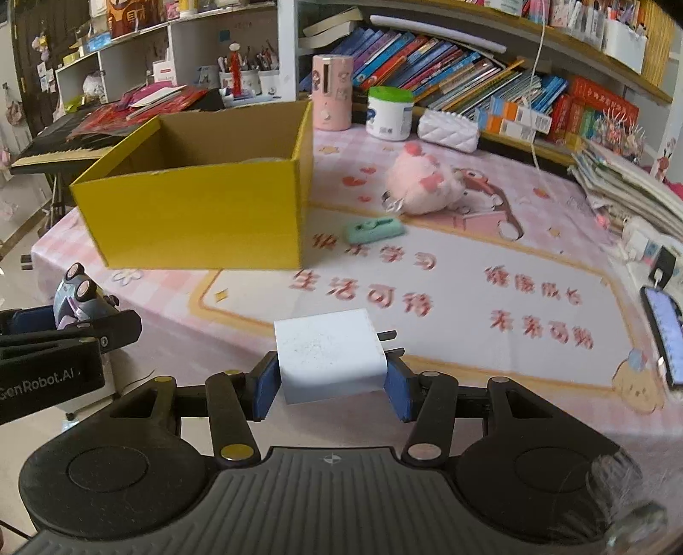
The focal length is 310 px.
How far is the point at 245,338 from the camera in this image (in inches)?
10.29

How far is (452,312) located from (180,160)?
0.44m

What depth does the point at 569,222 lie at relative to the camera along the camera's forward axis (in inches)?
16.60

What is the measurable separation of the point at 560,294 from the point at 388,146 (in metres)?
0.41

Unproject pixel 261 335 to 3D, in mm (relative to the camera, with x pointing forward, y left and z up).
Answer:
(264, 58, -44)

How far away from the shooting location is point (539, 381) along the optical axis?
0.23 meters

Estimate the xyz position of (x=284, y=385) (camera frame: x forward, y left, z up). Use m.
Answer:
(0.128, 0.019, -0.042)

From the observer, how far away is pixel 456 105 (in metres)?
0.62

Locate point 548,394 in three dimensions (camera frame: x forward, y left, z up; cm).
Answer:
(22.2, -19.4, -9.9)

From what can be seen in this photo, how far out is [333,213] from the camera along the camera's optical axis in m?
0.39

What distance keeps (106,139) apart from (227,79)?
425mm

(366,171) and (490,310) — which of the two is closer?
(490,310)

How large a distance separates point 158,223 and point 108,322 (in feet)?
0.54

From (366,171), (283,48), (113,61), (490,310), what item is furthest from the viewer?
(113,61)

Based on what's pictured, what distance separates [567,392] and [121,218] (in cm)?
45.9

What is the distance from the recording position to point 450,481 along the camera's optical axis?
0.05m

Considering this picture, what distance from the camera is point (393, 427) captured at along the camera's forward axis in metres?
0.23

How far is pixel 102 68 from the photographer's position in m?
0.74

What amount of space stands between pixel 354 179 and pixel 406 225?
0.13 meters

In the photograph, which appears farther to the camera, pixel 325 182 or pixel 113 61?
pixel 113 61

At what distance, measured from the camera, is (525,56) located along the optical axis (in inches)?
20.11

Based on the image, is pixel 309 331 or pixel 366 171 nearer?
pixel 309 331

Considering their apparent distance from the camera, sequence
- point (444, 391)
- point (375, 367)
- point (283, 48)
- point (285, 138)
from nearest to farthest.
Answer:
point (444, 391), point (375, 367), point (285, 138), point (283, 48)
